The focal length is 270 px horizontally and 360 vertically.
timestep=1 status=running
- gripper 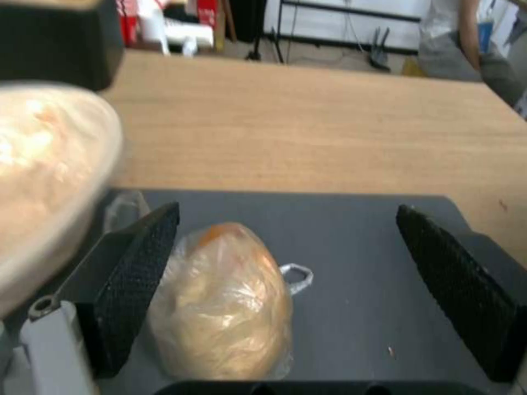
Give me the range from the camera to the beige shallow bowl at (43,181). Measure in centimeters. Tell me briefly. Close to 21.7 cm.
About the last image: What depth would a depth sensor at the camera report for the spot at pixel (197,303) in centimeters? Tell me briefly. The spot at pixel (197,303) sits about 15.4 cm away.
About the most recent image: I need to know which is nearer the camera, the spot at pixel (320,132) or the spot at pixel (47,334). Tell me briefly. The spot at pixel (47,334) is closest.
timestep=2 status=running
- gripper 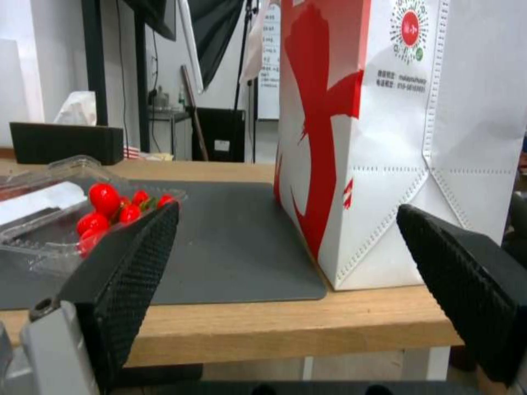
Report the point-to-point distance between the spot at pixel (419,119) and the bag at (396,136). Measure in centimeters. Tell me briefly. About 2.8 cm.
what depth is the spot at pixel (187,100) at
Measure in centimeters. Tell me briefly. Estimated at 273.1 cm.
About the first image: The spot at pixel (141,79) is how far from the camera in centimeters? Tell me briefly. 37.7 cm, roughly.
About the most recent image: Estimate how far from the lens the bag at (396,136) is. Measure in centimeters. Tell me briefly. I'd estimate 24.9 cm.
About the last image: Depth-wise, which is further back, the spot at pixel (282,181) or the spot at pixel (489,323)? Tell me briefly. The spot at pixel (282,181) is farther.
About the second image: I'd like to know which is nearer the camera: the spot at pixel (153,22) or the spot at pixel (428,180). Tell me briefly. Going with the spot at pixel (428,180).
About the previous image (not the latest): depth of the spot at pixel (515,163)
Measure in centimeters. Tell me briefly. I'd estimate 38.9 cm.
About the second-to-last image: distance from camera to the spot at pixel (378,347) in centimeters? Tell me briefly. It's roughly 20.5 cm from the lens.
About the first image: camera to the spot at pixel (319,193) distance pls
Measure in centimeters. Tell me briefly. About 29.2 cm.
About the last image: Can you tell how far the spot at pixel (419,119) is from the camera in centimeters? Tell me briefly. It's roughly 25.3 cm from the lens.
